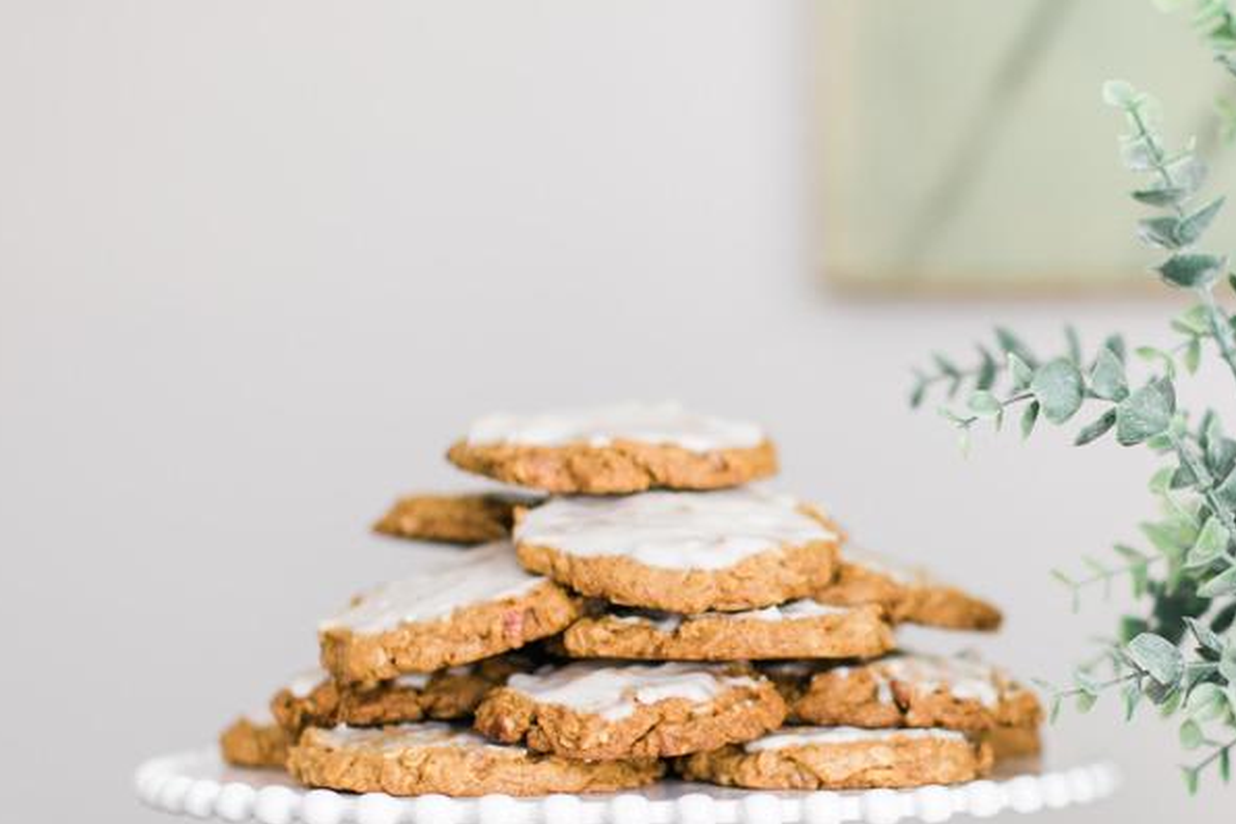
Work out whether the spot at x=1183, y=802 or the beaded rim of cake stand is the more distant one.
spot at x=1183, y=802

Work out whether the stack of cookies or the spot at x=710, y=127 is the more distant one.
spot at x=710, y=127

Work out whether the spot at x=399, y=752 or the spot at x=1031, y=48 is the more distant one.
spot at x=1031, y=48

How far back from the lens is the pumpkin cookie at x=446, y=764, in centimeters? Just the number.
99.6

